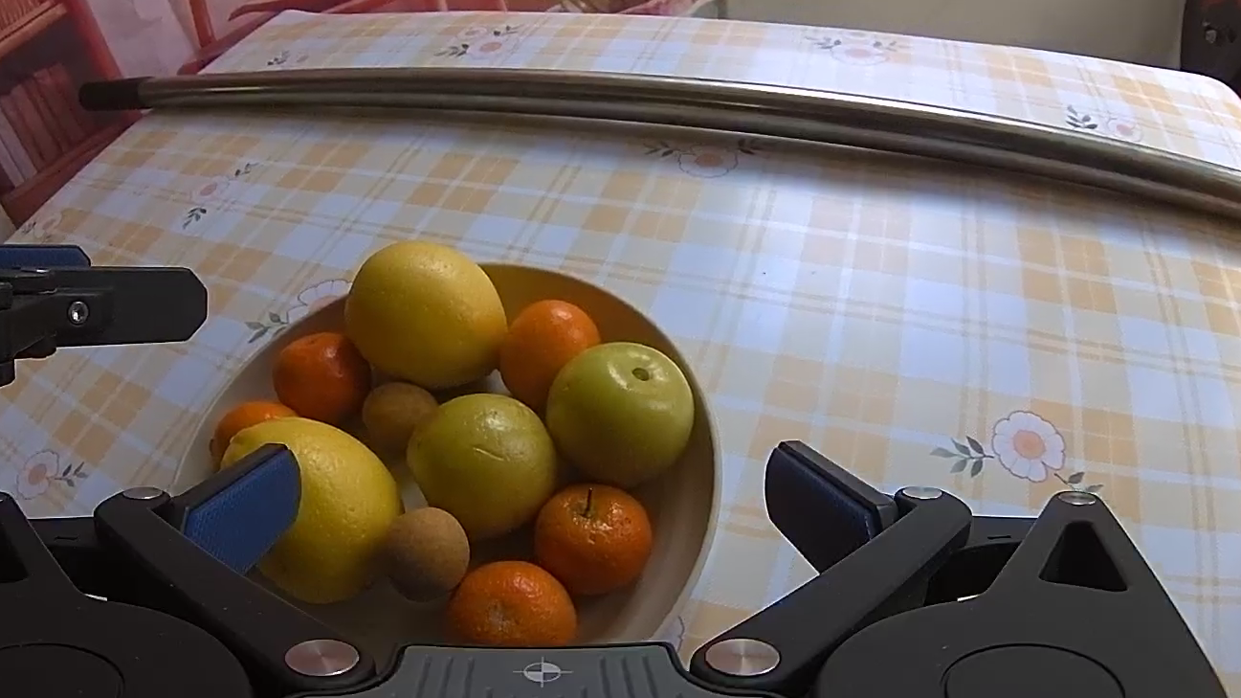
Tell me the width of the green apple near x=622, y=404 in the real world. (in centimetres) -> approx. 4.5 cm
